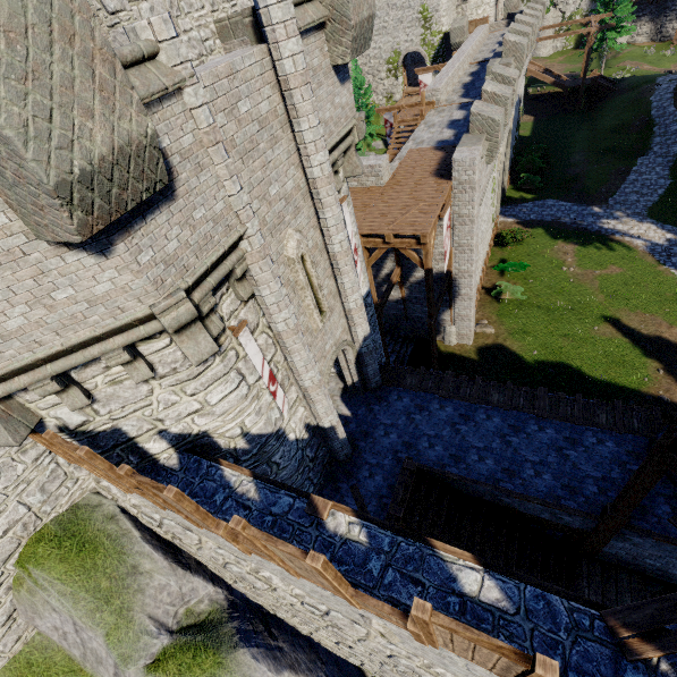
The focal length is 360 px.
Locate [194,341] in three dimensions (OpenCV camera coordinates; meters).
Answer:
(-2.30, 0.05, 5.78)

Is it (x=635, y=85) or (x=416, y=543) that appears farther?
(x=635, y=85)

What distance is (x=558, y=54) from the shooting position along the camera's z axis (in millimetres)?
58518

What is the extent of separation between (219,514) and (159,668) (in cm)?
456

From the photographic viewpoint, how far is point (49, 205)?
3.39 meters

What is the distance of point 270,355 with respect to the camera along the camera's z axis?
8127 mm

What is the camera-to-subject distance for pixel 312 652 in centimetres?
1061

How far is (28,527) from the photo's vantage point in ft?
25.8

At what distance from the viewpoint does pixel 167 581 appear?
8703mm

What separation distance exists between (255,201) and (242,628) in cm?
1014

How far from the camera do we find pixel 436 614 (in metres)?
3.19

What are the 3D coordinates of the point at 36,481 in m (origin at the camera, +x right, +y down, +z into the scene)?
(-6.57, 3.11, 7.88)

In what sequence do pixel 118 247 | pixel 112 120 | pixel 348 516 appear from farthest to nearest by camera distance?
pixel 348 516, pixel 118 247, pixel 112 120

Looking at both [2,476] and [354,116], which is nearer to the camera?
[2,476]

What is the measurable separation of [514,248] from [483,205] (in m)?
7.26

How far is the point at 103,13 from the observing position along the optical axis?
7.94 metres

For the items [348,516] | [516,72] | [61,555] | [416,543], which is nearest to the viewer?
[416,543]

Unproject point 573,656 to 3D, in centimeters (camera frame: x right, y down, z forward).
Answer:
(269, 364, 419)

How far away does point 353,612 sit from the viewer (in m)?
6.85

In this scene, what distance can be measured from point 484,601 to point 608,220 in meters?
31.3

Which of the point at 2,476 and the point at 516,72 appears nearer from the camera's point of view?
the point at 2,476

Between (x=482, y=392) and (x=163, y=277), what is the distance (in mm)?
10905

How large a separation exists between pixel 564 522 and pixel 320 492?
22.7ft
